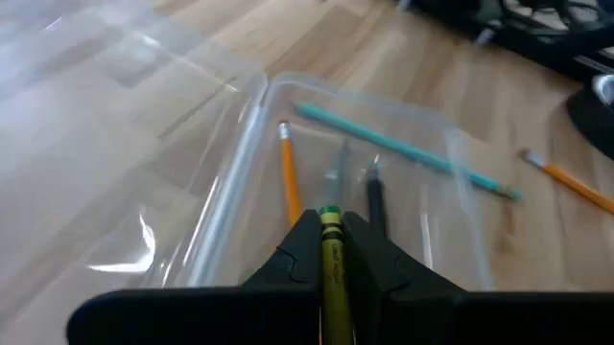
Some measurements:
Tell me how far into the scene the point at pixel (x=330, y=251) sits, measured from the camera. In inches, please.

3.5 inches

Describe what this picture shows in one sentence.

A black gripper holds a crayon-like stick above an open clear plastic box with writing tools in and around it, on a wooden surface.

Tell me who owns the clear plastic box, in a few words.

Can't tell from the photo.

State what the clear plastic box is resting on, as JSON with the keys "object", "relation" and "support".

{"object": "clear plastic box", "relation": "on", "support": "wooden surface"}

